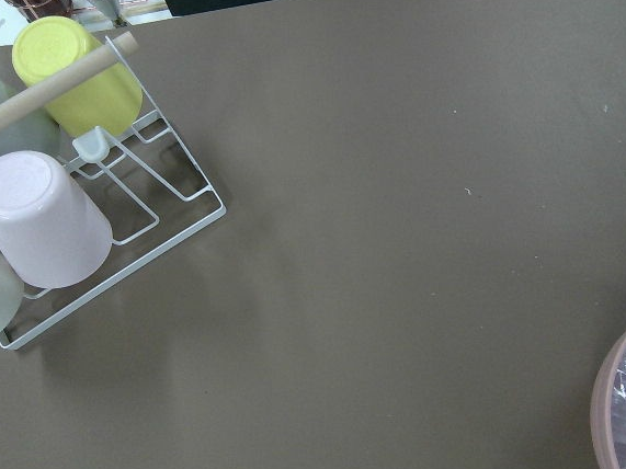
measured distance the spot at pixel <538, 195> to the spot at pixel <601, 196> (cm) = 5.7
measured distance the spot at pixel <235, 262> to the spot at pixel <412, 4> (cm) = 33.6
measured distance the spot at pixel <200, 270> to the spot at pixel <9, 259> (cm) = 15.7
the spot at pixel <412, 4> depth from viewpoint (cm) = 54.6
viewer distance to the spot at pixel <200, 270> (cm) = 46.9
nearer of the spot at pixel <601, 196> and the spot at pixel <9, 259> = spot at pixel <9, 259>
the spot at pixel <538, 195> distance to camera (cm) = 47.0
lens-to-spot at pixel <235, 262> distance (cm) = 46.9
